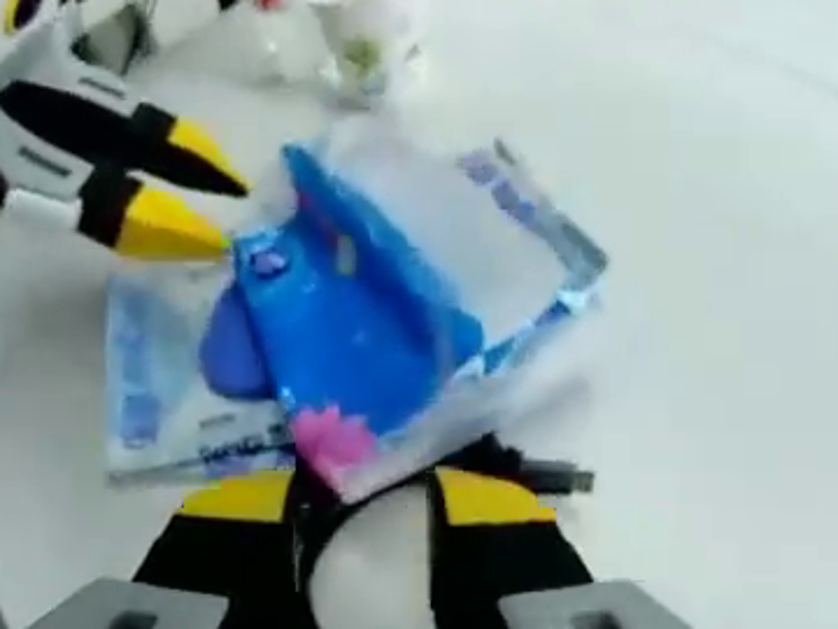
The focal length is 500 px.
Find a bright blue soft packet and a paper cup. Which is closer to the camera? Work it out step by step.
Bright blue soft packet: at (366, 334), depth ~ 15.9 cm
Paper cup: at (371, 12), depth ~ 25.4 cm
Depths: 15.9 < 25.4
Closer: bright blue soft packet
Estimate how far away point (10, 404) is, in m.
0.228
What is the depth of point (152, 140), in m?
0.207
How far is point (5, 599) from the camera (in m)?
0.146
